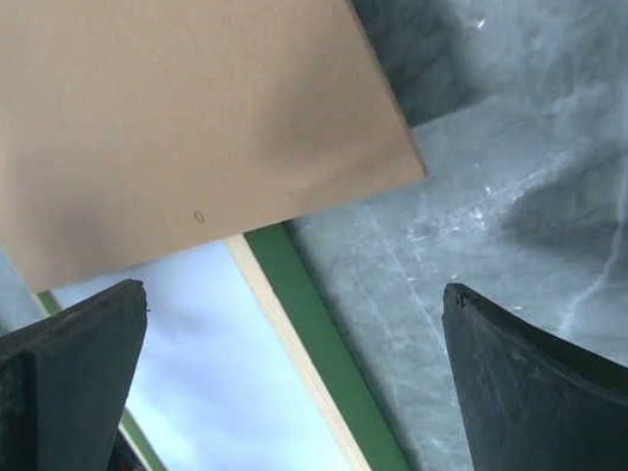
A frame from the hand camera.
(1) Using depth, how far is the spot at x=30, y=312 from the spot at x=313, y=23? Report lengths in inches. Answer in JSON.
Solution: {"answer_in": 22.1}
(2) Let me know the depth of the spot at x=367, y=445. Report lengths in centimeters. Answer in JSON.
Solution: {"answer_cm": 23.3}
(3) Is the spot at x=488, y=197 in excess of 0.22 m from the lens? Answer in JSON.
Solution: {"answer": false}
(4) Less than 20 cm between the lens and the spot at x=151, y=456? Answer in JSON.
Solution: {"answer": false}
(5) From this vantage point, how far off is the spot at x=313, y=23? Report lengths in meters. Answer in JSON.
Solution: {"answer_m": 0.133}
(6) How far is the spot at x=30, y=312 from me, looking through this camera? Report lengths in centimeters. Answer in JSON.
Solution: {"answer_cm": 57.6}
